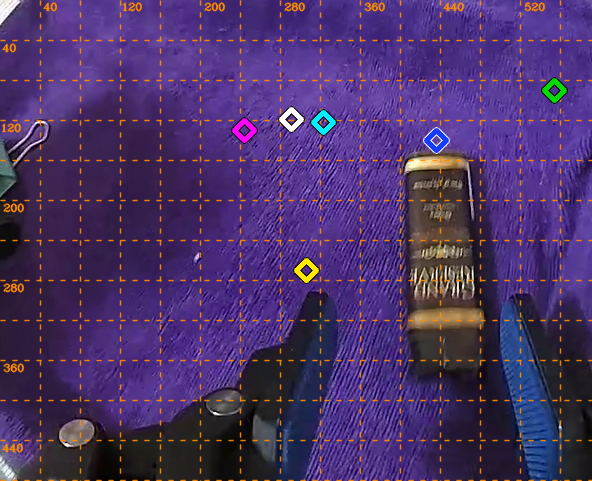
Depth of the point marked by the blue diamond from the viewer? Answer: 18.0 cm
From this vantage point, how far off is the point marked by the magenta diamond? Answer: 20.6 cm
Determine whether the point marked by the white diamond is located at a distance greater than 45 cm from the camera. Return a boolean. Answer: false
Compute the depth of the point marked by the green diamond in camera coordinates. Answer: 15.7 cm
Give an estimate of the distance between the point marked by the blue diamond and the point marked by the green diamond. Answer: 4.8 cm
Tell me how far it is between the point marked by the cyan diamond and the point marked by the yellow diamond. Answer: 6.3 cm
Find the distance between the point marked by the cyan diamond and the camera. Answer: 19.7 cm
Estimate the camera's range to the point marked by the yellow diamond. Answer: 17.2 cm
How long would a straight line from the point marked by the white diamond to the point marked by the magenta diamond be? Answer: 2.0 cm
